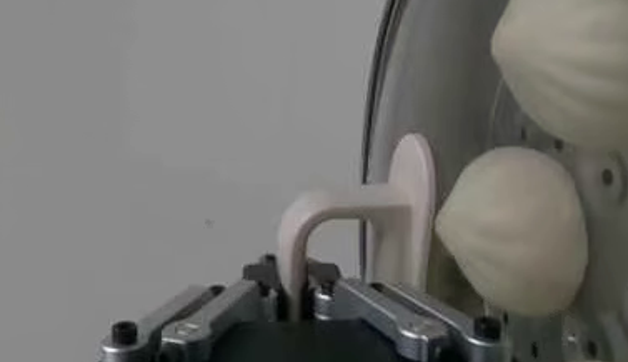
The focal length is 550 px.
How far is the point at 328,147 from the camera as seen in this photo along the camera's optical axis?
52.5cm

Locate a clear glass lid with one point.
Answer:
[422,29]

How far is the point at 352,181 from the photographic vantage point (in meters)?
0.54

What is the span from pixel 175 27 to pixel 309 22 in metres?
0.12

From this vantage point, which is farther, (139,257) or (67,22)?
(139,257)

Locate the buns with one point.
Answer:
[613,32]

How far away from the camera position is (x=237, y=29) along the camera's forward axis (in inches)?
18.99

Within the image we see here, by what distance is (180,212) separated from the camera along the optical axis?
51.9 cm

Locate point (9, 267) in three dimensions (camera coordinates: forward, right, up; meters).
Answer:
(0.507, -0.294, -0.084)

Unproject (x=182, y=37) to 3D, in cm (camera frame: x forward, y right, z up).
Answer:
(47.6, -11.9, 12.9)

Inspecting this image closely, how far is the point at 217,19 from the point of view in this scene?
47.7cm

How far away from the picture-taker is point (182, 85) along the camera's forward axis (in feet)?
1.60

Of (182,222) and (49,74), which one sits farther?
(182,222)

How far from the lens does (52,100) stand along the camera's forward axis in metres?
0.47

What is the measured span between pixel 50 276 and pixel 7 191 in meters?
0.09

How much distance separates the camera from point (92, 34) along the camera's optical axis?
462mm

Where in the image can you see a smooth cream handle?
(360,206)

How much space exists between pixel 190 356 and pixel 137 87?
37.6 cm

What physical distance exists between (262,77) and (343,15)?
3.65 inches
